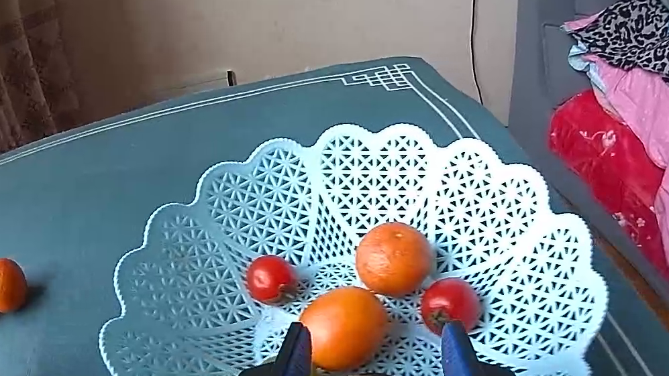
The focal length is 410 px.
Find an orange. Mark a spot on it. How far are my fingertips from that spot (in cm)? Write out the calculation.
Where the fingertips would meet: pixel (380, 341), depth ≈ 12.9 cm
Orange: pixel (393, 258), depth ≈ 19.7 cm
Forward = object depth − fingertip depth = 19.7 − 12.9 = 6.8 cm
Right of the fingertips ≈ 0.7 cm
Down from the fingertips ≈ -2.2 cm
Total distance = √(forward² + right² + down²) = √(6.8² + 0.7² + (-2.2)²) = 7.2 cm
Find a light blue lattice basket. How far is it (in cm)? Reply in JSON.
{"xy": [188, 328], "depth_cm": 18.1}
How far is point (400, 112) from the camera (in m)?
0.389
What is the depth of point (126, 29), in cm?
110.0
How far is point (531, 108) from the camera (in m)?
1.536
